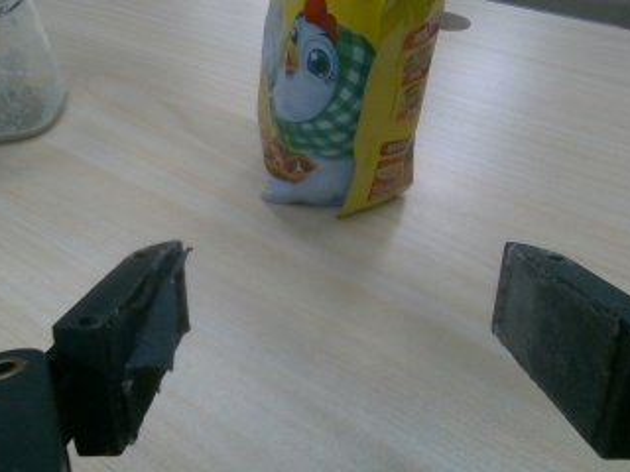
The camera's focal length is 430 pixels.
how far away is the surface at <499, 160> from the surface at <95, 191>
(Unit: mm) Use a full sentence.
The real-world distance between the surface at <95, 191> and the surface at <499, 160> is approximately 222 millimetres.

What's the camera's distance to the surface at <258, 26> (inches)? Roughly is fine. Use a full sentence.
From where the picture was taken, the surface at <258, 26> is about 14 inches away.

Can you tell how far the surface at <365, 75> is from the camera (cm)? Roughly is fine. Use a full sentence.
The distance between the lens and the surface at <365, 75> is 15 centimetres.

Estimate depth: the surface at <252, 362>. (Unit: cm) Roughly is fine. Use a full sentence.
Relative to the camera, the surface at <252, 362> sits at a depth of 16 centimetres.

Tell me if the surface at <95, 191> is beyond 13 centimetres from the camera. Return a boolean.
true

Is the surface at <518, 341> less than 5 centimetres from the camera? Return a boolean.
false

